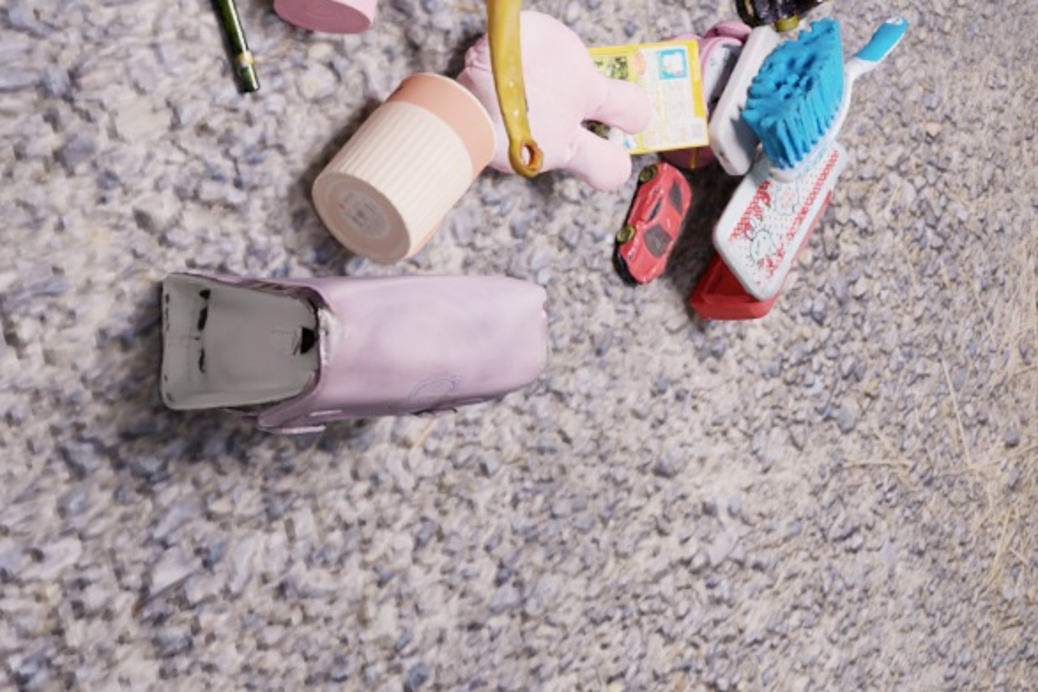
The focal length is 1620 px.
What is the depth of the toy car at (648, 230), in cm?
134.1
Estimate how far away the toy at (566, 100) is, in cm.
120.7
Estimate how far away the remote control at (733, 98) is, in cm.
137.0
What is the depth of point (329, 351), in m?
0.940
